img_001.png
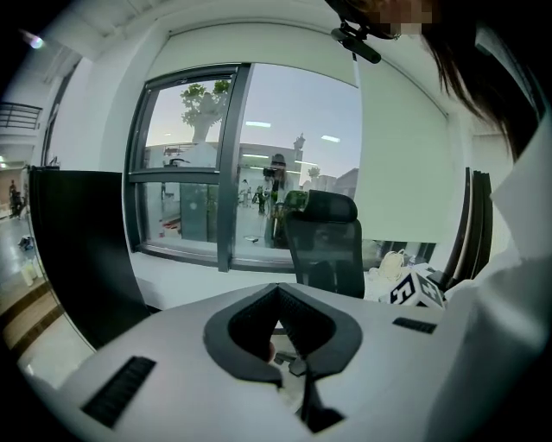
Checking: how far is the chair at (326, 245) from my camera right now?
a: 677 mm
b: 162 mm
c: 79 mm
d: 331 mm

a

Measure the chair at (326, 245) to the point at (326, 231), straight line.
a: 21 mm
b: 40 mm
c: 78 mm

c

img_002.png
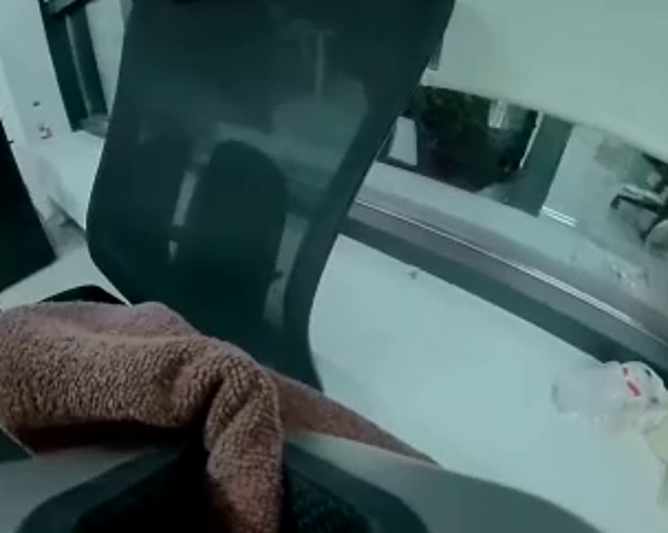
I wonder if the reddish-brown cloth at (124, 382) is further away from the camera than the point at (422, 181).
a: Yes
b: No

b

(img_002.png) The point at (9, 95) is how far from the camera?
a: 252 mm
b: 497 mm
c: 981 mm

c

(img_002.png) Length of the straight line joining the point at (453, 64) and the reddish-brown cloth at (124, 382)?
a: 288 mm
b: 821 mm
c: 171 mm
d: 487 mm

d

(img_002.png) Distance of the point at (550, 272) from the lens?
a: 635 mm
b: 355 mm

a

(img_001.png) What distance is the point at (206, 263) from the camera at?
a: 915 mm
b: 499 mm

a

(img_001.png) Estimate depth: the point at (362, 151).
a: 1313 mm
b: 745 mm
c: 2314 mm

b

